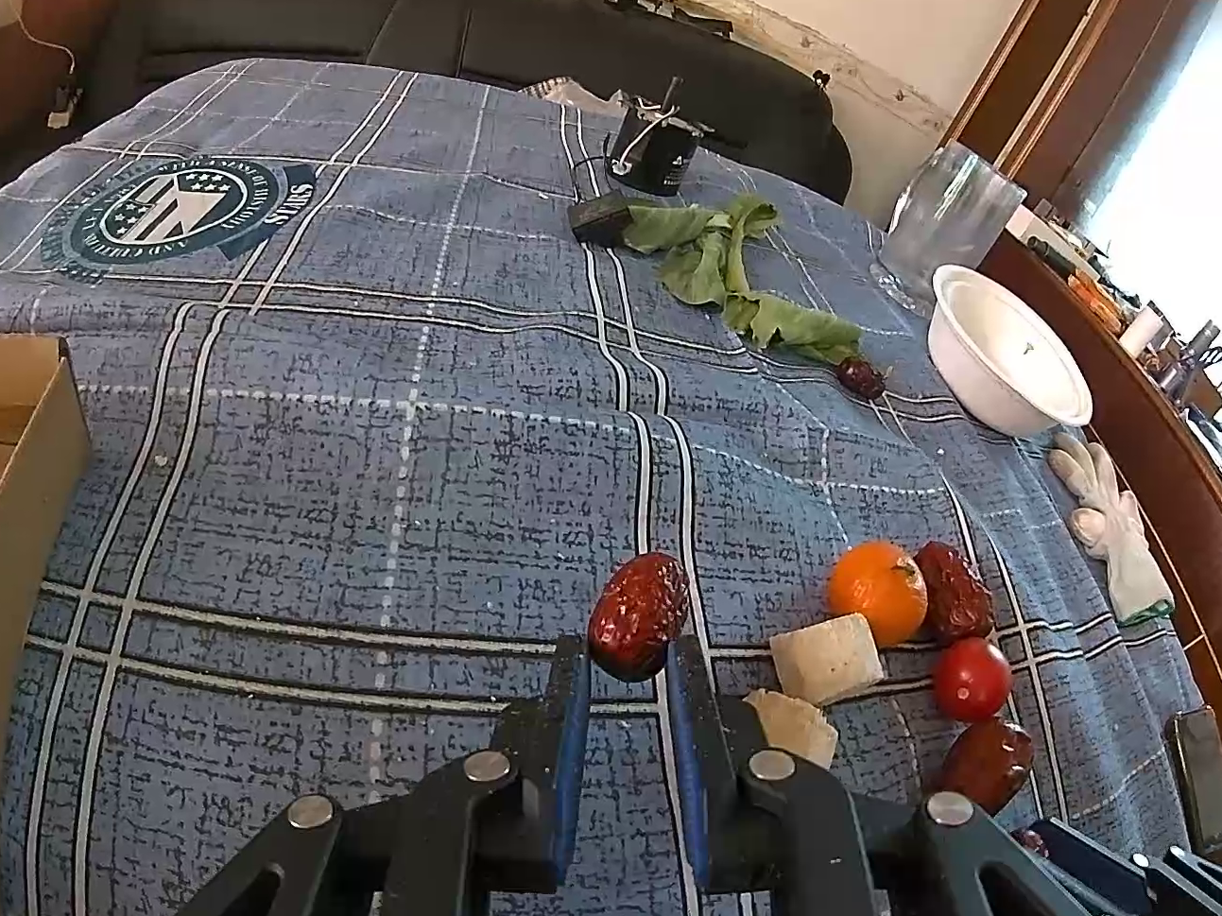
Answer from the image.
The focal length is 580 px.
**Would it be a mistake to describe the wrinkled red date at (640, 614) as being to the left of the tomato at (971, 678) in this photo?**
No.

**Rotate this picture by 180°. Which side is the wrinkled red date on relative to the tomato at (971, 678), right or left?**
Right.

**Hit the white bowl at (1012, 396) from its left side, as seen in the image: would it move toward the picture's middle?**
No.

